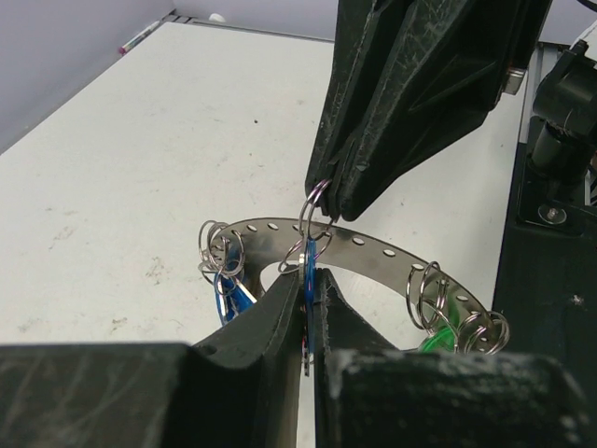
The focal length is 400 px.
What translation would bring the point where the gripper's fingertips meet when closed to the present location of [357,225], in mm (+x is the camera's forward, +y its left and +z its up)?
(317, -65, 17)

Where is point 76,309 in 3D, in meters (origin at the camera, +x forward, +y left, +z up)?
(0.439, 0.234, -0.090)

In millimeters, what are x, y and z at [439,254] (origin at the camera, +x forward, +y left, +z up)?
(429, -154, -33)

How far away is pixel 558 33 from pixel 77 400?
824mm

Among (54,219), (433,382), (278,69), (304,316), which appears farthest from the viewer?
(278,69)

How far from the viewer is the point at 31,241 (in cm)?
50.8

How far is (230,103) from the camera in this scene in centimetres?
64.4

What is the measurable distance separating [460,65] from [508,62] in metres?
0.022

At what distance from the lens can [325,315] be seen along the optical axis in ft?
0.313

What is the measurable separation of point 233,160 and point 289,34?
36.2 cm

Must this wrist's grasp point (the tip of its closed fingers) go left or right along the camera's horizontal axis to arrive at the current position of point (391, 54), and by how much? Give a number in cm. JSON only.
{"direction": "right", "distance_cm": 2.4}

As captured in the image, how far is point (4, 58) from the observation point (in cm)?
63.6

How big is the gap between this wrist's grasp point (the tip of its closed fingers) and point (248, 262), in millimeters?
52

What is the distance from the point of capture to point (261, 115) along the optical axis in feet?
2.025

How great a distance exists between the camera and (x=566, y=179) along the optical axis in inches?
17.86

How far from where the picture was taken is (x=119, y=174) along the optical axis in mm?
568

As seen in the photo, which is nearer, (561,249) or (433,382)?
(433,382)

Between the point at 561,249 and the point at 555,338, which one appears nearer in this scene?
the point at 555,338

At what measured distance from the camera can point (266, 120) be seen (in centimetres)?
60.7

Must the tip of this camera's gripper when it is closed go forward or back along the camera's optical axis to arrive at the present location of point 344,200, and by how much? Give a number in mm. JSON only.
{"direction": "back", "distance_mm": 20}

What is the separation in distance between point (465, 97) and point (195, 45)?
735mm

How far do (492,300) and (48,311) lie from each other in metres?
0.463

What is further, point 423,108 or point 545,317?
point 545,317

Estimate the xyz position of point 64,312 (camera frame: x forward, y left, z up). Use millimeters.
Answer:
(438, 246, -93)

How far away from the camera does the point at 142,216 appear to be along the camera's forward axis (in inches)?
20.23

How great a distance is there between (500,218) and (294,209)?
241 millimetres

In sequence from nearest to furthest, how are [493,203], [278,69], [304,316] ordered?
1. [304,316]
2. [493,203]
3. [278,69]
